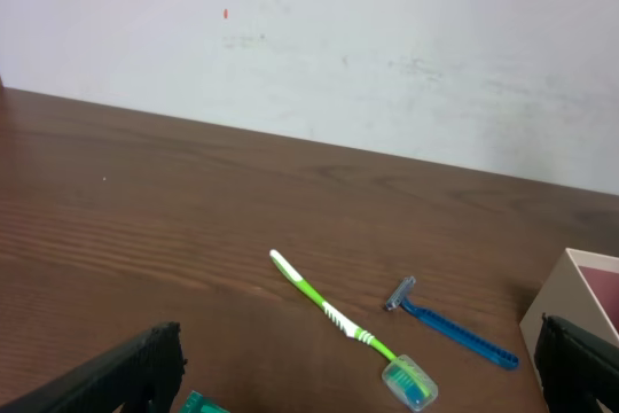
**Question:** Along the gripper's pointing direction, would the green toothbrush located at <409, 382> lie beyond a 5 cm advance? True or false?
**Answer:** true

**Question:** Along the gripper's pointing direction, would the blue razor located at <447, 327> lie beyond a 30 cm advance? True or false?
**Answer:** false

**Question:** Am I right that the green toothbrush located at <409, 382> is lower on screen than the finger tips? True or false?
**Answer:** True.

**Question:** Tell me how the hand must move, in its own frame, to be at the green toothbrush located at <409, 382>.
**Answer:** You'd move 4.0 cm to the right, 15.2 cm down and 10.8 cm forward.

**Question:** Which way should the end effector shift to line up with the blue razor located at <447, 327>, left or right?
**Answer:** Right for the blue razor located at <447, 327>.

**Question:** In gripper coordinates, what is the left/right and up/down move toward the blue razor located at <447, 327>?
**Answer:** To line the gripper up with the blue razor located at <447, 327> in its own frame, it should move 8.2 cm to the right and 16.2 cm down.

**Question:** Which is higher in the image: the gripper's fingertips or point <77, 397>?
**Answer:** In the image, the gripper's fingertips appear higher than point <77, 397>.

